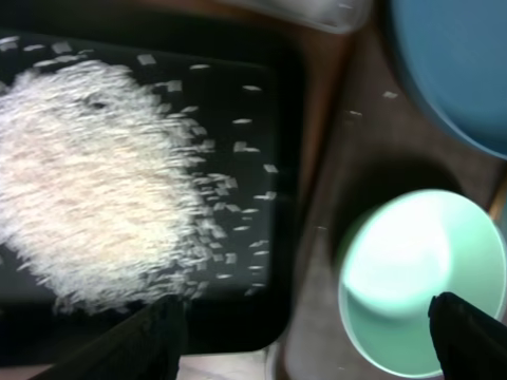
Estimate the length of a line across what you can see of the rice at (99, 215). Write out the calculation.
Real span ≈ 14.7 cm
Edge pixels: (60, 70), (124, 305)
Span in the image = √((124 − 60)² + (305 − 70)²) = 244 px
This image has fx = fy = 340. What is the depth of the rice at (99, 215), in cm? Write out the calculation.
Distance from the camera = focal length × real span / span in the image = 340 × 14.7 / 244 = 20.5 cm
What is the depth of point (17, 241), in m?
0.198
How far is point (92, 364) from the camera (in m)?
0.058
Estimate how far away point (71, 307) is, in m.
0.207
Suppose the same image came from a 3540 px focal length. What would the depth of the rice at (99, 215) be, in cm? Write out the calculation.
Distance from the camera = focal length × real span / span in the image = 3540 × 14.7 / 244 = 213.3 cm
